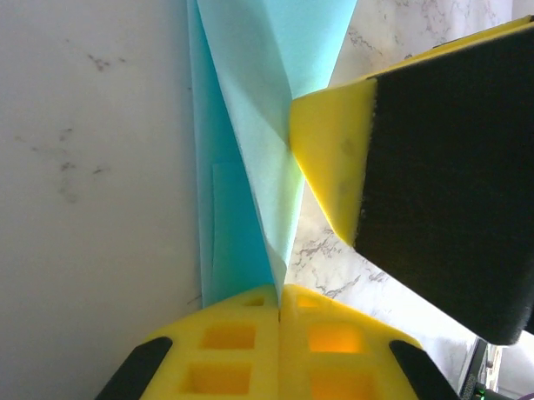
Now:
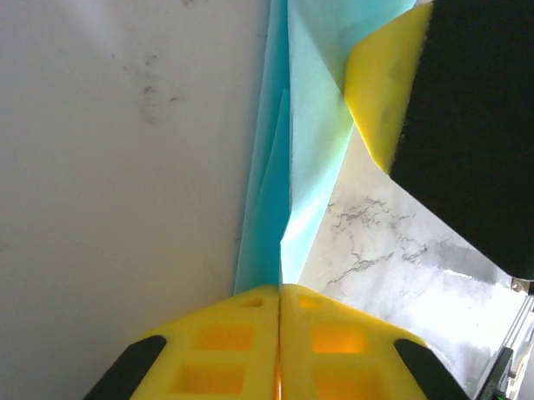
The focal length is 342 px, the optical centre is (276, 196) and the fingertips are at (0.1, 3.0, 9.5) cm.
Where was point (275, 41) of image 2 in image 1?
[204, 101]
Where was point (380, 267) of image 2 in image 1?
[348, 293]
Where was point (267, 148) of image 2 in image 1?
[213, 202]
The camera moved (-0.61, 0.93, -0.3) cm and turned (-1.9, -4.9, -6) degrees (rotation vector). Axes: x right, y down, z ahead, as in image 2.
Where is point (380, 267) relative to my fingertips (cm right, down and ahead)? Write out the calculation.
In image 1: (348, 293)
Lens distortion: small
With the camera's turn undone = (348, 293) rotated by (1.9, 4.9, 6) degrees = (368, 291)
Shift in y = 291 - 267 = 24 px
Pixels from centre = 291 - 196 = 95 px
Depth = (focal length * move down - pixels from centre * move ahead) / shift = (342 * 0.93 - 95 * (-0.3)) / 24 = (318.06 - (-28.5)) / 24 = 346.56 / 24 = 14.4 cm
Right of the camera = (x - centre x) * depth / focal length = (380 - 276) * 14.4 / 342 = 4.4 cm
Down from the camera = (y - centre y) * depth / focal length = (267 - 196) * 14.4 / 342 = 3.0 cm
From the fingertips = (right, down, depth) - fingertips = (4.4, 3.0, 14.4) - (0.1, 3.0, 9.5) = (4.3, 0.0, 4.9) cm
Would the fingertips close on that exact spot? no
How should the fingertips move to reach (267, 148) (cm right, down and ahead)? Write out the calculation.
In image 1: (213, 202)
Lens distortion: small
With the camera's turn undone = (213, 202) rotated by (1.9, 4.9, 6) degrees = (243, 186)
Shift in y = 186 - 148 = 38 px
Pixels from centre = 186 - 196 = -10 px
Depth = (focal length * move down - pixels from centre * move ahead) / shift = (342 * 0.93 - (-10) * (-0.3)) / 38 = (318.06 - 3) / 38 = 315.06 / 38 = 8.3 cm
Right of the camera = (x - centre x) * depth / focal length = (267 - 276) * 8.3 / 342 = -0.2 cm
Down from the camera = (y - centre y) * depth / focal length = (148 - 196) * 8.3 / 342 = -1.2 cm
From the fingertips = (right, down, depth) - fingertips = (-0.2, -1.2, 8.3) - (0.1, 3.0, 9.5) = (-0.3, -4.2, -1.2) cm
Would the fingertips close on that exact spot? no
